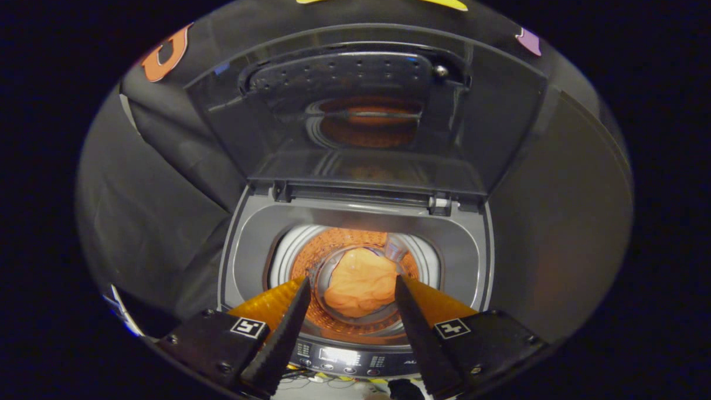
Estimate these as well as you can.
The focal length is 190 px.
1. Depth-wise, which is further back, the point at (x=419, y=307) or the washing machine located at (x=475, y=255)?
I think the washing machine located at (x=475, y=255).
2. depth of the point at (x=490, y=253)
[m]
Depth: 0.165 m.
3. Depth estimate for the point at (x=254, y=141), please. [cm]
That's 18.3 cm.
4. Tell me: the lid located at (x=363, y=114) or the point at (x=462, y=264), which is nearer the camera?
That would be the lid located at (x=363, y=114).
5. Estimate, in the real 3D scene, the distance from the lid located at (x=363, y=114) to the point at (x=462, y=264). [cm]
I'd say 22.0 cm.
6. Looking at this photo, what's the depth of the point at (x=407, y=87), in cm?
Close to 11.2 cm.
